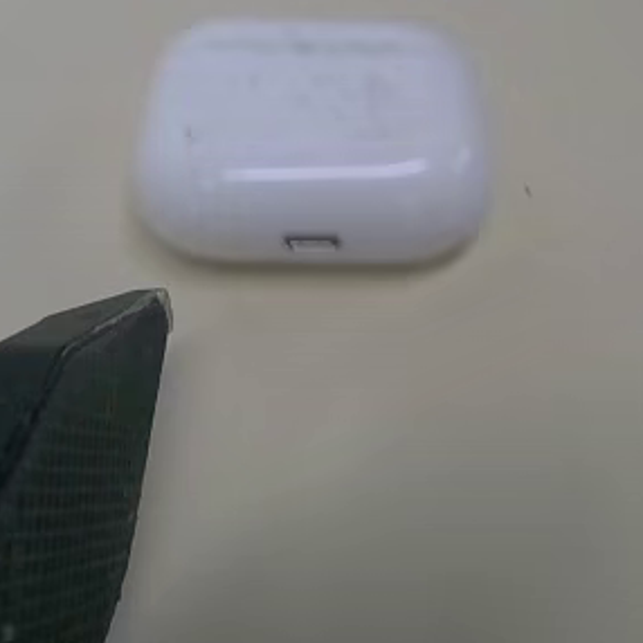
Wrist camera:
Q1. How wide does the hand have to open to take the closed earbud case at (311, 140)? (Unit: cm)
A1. Around 5.1 cm

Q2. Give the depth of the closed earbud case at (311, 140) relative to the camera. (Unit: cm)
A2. Around 12.4 cm

